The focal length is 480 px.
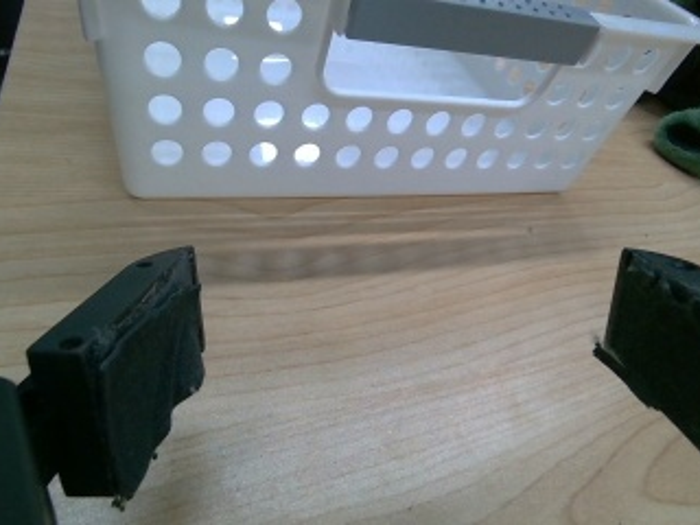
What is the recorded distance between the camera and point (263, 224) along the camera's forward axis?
6.57 inches

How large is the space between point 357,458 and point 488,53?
0.381 ft

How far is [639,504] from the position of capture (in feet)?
0.422

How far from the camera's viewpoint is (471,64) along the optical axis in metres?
0.278

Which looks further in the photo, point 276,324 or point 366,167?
point 366,167

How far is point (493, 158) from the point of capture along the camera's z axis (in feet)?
0.626

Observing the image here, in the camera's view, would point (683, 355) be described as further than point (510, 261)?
No

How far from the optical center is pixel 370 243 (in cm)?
17.3

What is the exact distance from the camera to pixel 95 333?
0.063 metres

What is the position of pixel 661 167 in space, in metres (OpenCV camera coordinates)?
(0.184, -0.056, 0.275)

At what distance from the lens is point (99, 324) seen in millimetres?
65

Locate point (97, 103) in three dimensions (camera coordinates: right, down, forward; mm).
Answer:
(-100, -63, 189)

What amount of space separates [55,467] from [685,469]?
163 millimetres

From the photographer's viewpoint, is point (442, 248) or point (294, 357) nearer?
point (294, 357)

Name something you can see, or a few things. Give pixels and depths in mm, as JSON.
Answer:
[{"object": "basket", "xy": [375, 108], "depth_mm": 154}]

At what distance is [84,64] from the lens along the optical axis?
20.5 cm
